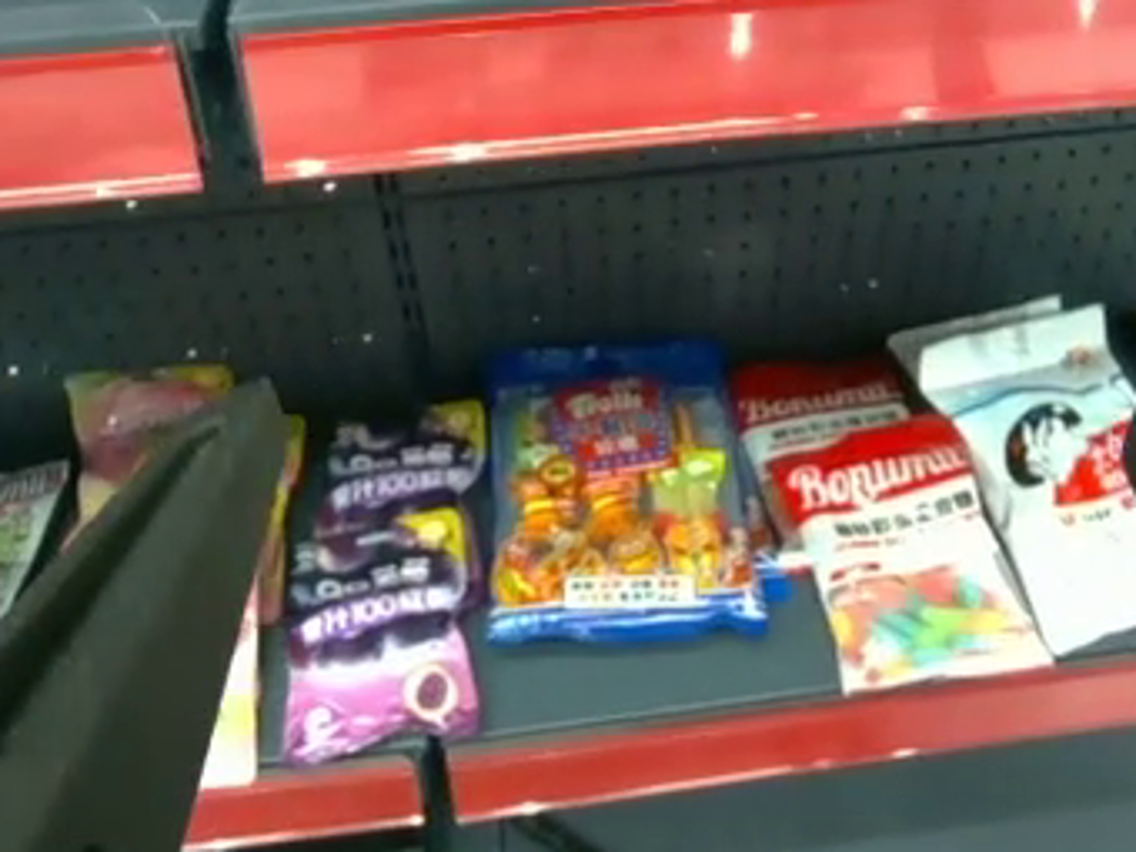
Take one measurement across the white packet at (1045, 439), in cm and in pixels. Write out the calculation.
Real size: about 21.1 cm
Edge pixels: (1000, 325), (1121, 629)
Size in the image = sqrt((1121 - 1000)^2 + (629 - 325)^2) = 327 px
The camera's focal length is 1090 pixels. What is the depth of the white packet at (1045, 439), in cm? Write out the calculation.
Distance = focal length * real size / size in the image = 1090 * 21.1 / 327 = 70.3 cm
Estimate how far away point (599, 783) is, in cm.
61.2
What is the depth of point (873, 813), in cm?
98.7
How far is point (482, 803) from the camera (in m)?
0.61
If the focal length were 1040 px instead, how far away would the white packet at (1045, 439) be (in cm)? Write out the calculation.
Distance = focal length * real size / size in the image = 1040 * 21.1 / 327 = 67.1 cm
